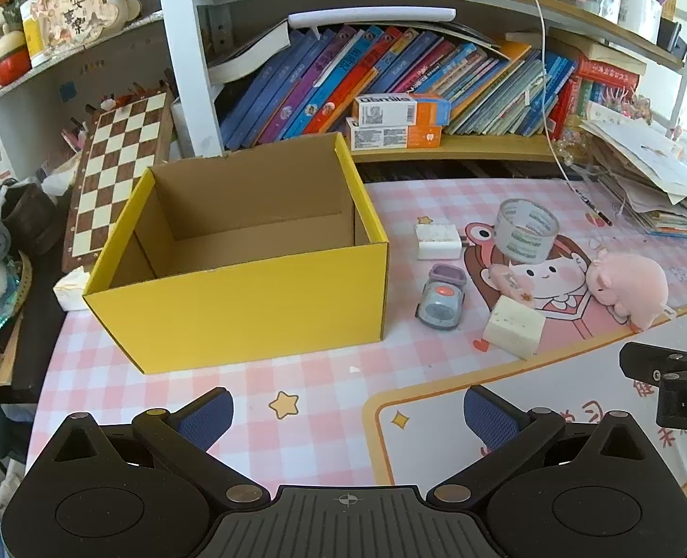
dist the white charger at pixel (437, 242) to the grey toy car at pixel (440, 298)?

roughly 3.8 inches

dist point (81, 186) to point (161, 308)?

roughly 12.8 inches

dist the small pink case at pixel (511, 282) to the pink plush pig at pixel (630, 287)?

roughly 5.7 inches

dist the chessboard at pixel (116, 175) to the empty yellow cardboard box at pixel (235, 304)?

roughly 12.5 inches

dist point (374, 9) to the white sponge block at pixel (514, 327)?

roughly 15.4 inches

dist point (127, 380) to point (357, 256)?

roughly 10.2 inches

